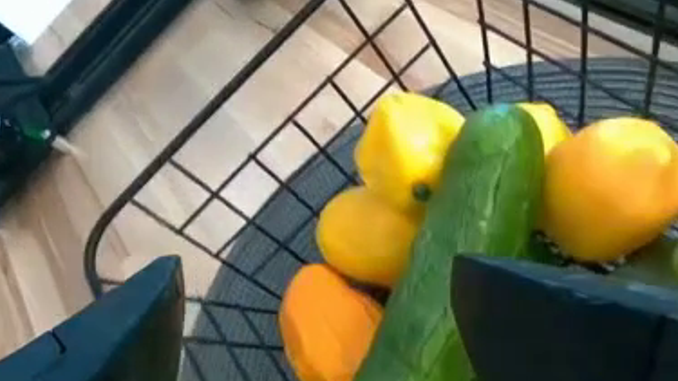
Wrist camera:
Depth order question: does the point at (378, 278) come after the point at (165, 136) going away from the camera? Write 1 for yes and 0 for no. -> 0
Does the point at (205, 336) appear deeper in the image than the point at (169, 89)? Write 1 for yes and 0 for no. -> 0
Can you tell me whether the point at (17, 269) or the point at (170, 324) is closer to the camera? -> the point at (170, 324)
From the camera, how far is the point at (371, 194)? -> 29.2 centimetres
